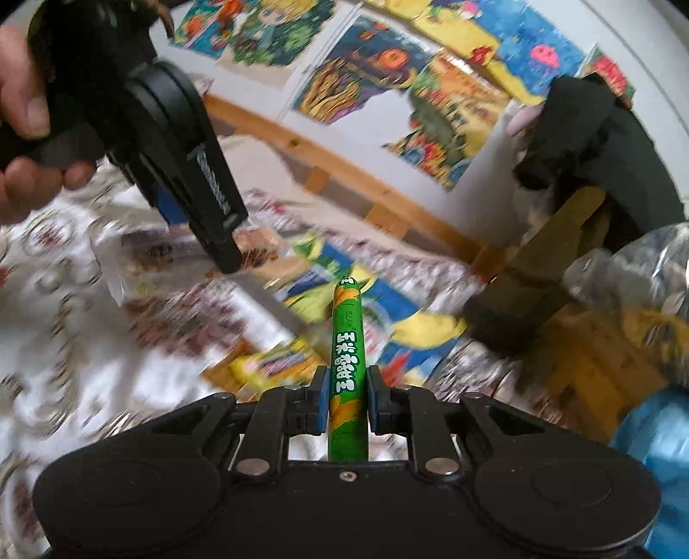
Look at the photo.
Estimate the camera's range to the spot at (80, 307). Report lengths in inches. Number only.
9.5
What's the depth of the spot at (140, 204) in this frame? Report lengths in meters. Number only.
0.399
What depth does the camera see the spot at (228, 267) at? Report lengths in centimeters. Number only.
18.0
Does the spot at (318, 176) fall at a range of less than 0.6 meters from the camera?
no
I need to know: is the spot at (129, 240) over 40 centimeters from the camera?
no
